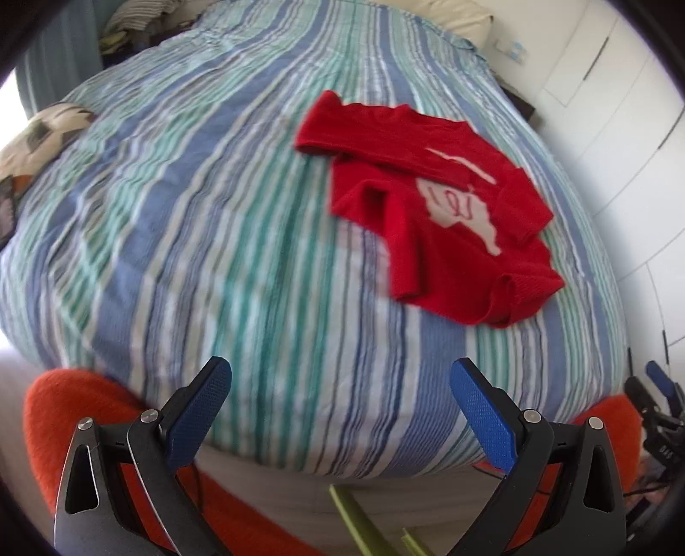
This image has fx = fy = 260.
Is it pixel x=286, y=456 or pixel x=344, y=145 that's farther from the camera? pixel x=344, y=145
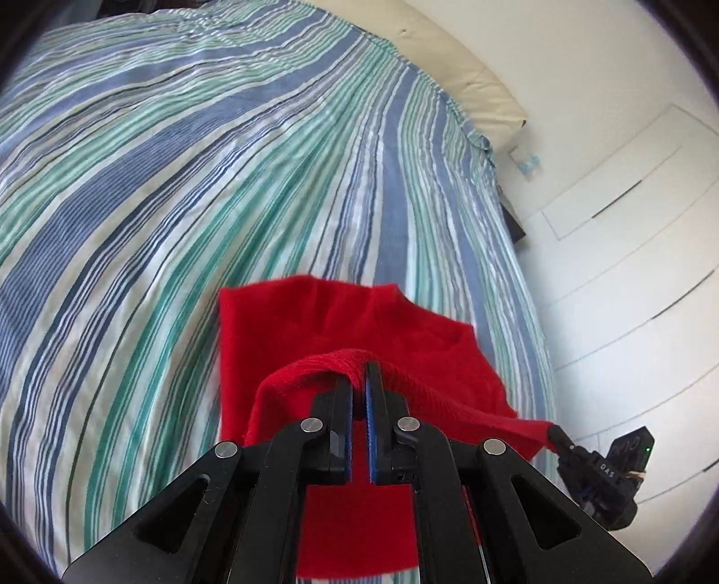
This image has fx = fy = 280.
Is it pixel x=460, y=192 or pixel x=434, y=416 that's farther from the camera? pixel x=460, y=192
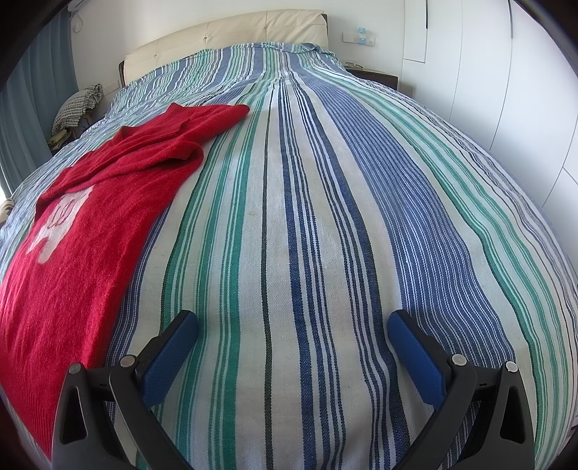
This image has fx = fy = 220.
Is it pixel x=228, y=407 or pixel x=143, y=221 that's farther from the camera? pixel x=143, y=221
